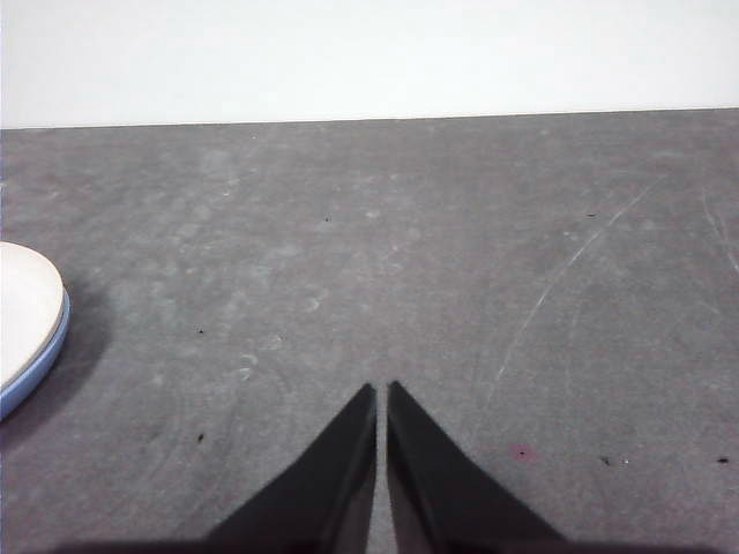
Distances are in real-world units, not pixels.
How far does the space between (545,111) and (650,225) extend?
1.014ft

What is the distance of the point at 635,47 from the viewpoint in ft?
2.076

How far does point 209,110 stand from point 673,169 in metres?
0.565

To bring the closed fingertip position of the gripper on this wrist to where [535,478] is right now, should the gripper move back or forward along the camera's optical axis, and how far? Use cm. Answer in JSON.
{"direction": "forward", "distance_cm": 11.4}

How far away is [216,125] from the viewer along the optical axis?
0.708m

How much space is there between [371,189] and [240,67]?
29.9cm

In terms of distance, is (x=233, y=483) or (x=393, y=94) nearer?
(x=233, y=483)

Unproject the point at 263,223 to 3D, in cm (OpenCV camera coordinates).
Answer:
(-10.2, -4.6, 46.2)

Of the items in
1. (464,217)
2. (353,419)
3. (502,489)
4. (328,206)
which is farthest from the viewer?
(328,206)

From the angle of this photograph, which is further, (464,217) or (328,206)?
(328,206)

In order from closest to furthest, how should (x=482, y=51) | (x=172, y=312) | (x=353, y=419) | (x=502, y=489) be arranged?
(x=502, y=489) < (x=353, y=419) < (x=172, y=312) < (x=482, y=51)

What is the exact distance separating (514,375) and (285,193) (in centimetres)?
31.2

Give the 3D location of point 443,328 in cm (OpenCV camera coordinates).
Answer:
(4.1, 3.4, 32.9)

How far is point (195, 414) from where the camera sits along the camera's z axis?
0.912ft

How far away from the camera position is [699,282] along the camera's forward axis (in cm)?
35.6

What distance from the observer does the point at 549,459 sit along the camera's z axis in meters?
0.245

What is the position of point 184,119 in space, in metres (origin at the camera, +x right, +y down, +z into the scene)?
(-0.266, -0.214, 0.715)

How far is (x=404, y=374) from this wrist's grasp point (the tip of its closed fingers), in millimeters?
176

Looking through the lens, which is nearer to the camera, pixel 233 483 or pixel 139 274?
pixel 233 483

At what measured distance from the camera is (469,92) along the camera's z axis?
26.49 inches

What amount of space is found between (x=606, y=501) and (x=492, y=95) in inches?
21.96

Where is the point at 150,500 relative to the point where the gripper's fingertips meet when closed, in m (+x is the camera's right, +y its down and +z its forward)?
(-0.104, 0.072, 0.114)

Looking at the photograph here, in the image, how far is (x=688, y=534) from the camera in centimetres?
21.1

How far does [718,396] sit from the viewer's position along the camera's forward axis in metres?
0.272

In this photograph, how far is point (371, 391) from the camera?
0.379ft

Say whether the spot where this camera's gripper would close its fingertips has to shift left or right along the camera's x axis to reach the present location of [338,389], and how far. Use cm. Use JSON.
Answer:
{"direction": "left", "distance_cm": 2.3}

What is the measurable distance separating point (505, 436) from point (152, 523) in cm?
16.5
